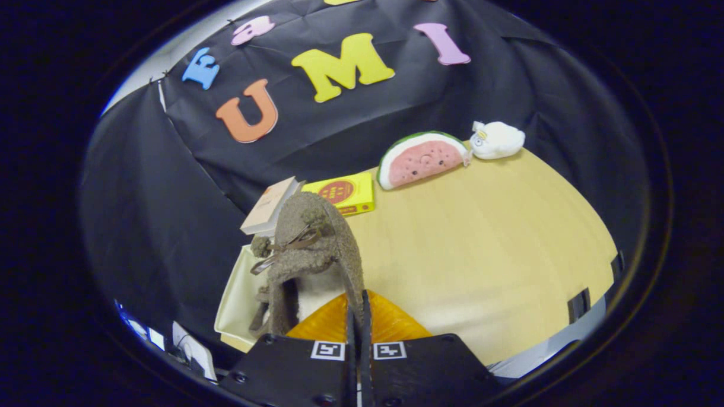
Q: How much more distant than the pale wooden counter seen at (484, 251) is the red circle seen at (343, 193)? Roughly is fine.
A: about 12 in
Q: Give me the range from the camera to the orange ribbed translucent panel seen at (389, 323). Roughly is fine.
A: about 4 in
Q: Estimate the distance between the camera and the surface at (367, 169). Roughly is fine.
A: about 36 in
